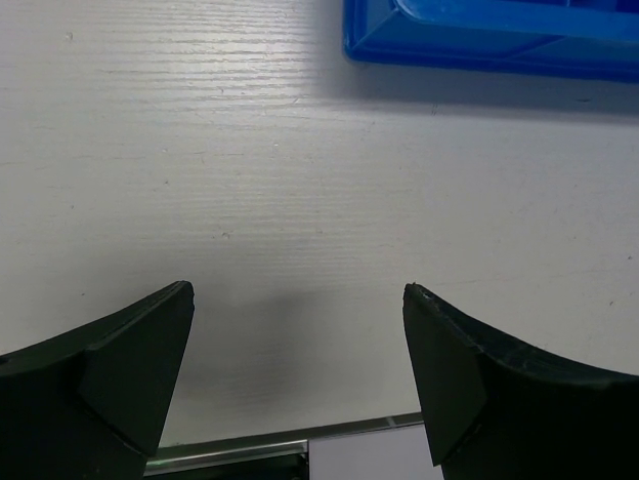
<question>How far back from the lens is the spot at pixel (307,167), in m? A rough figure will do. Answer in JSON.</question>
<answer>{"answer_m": 0.23}</answer>
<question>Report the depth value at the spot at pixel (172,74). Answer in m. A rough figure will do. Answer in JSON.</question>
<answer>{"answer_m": 0.21}</answer>
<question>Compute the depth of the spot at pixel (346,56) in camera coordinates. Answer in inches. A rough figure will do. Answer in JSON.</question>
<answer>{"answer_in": 9}</answer>
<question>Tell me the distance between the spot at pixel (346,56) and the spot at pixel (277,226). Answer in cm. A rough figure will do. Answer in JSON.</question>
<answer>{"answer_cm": 10}</answer>
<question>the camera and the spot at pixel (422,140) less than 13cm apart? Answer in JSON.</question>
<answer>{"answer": false}</answer>
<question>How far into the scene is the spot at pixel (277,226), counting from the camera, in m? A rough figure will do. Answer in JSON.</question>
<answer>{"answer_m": 0.23}</answer>
